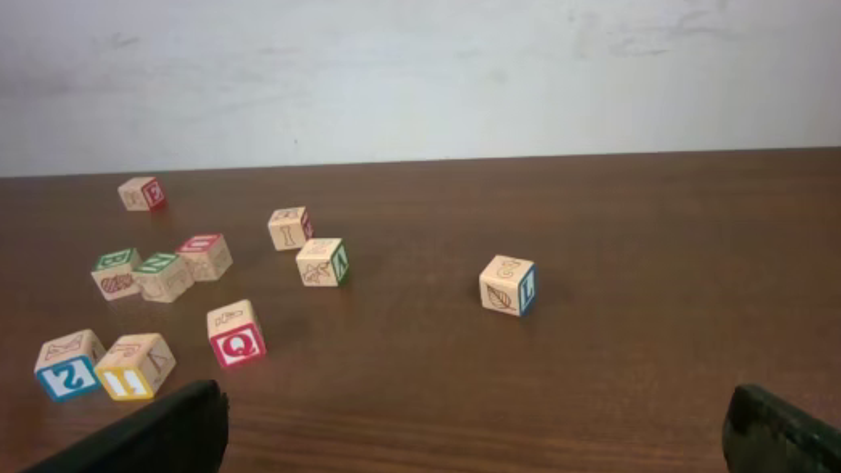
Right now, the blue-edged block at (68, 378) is 37.6 centimeters from the gripper tips.
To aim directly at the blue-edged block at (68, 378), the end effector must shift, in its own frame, down.
